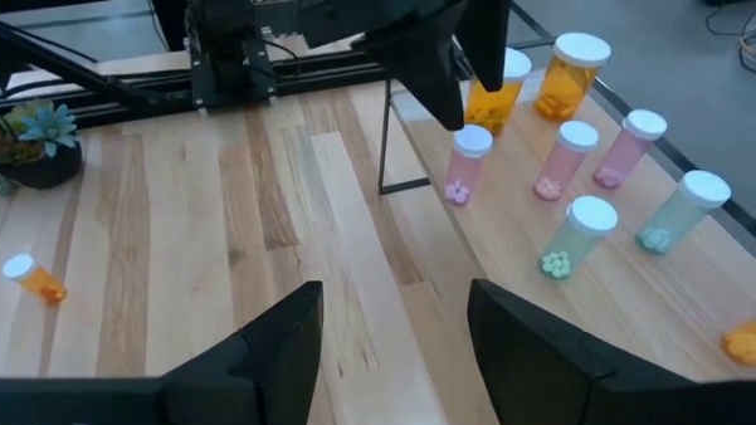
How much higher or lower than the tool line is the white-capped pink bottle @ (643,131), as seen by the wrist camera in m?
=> Nudge it 0.019 m up.
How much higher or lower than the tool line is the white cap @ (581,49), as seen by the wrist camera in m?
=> Nudge it 0.077 m up.
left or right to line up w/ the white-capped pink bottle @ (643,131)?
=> The answer is right.
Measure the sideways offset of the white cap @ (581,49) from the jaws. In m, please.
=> My estimate is 0.177 m to the right.
